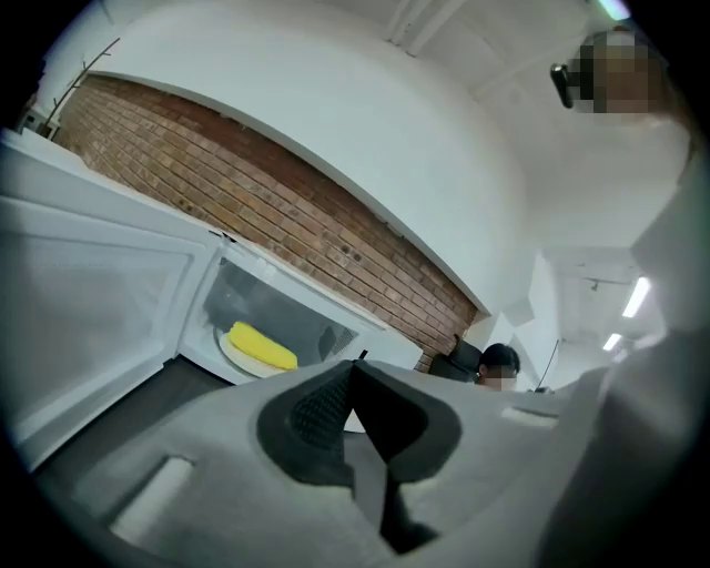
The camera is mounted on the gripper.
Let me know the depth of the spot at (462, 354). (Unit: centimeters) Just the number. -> 84.3
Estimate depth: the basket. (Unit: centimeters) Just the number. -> can't see any basket
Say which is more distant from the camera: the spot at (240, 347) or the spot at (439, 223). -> spot at (439, 223)
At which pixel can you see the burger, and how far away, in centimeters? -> no burger in view
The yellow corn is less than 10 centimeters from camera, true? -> no
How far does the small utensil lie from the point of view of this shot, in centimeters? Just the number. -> no small utensil in this image
